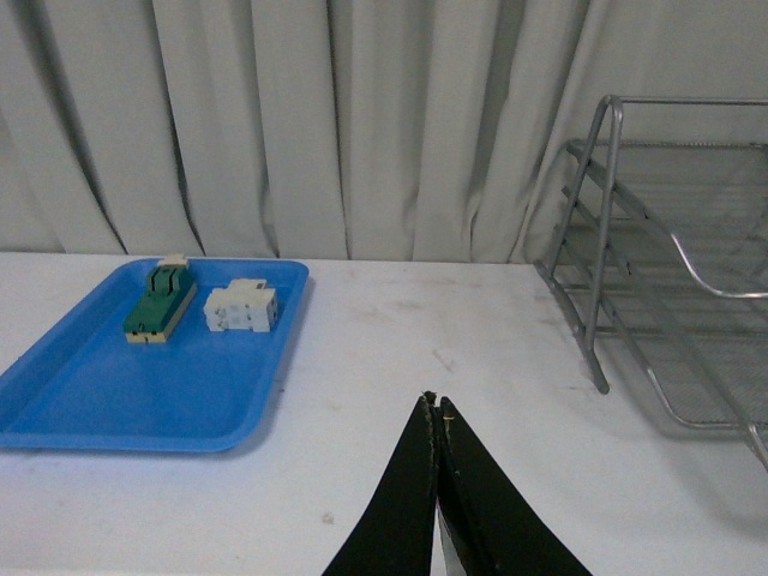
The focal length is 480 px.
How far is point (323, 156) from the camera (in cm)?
60.5
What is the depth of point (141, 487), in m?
0.386
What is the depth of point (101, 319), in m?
0.567
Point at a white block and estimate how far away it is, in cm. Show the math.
Position in the image: (243, 307)
Edge pixels: (204, 305), (276, 305)
Apparent size = 276 - 204 = 72 px
True size ≈ 8.1 cm
Depth = focal length × true size / apparent size = 480 × 8.1 / 72 = 54.0 cm
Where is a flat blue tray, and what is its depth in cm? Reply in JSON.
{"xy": [84, 409], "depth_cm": 45.7}
